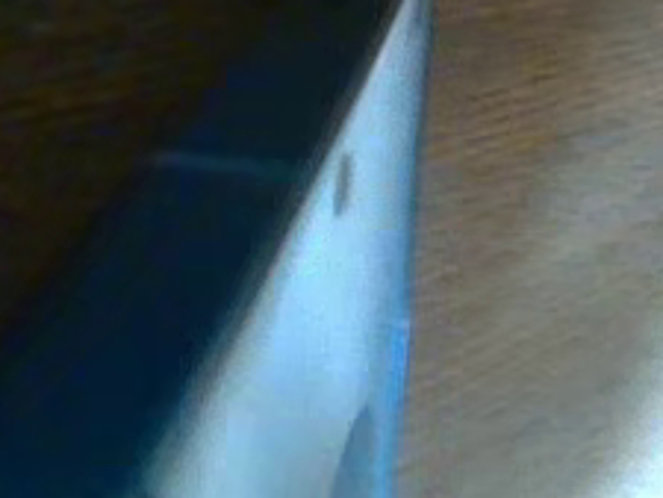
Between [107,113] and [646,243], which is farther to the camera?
[646,243]

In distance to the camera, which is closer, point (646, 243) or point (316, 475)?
point (316, 475)

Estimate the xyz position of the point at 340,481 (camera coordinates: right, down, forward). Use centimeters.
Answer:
(0.1, 2.3, 9.5)

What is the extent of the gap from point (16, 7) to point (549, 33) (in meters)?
0.061

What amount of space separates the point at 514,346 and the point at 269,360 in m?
0.068

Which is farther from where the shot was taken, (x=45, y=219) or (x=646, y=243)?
(x=646, y=243)

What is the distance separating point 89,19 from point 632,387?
0.122 metres

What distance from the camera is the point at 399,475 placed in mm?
129

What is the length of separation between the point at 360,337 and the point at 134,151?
0.026 metres

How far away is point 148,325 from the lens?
0.067m

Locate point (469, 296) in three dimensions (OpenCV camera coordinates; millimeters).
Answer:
(18, 6, 121)

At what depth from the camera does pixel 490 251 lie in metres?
0.119

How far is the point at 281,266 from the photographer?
0.226 feet

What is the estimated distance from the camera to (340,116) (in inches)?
2.85

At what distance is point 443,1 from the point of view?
9.5 centimetres

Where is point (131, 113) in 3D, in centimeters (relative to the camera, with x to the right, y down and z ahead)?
(-1.6, -1.1, 7.9)

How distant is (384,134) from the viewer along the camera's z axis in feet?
0.265

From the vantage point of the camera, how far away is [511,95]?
10.8cm

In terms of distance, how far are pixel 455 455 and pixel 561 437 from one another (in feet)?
0.090

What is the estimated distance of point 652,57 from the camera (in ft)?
0.402

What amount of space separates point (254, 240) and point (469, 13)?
4.3cm
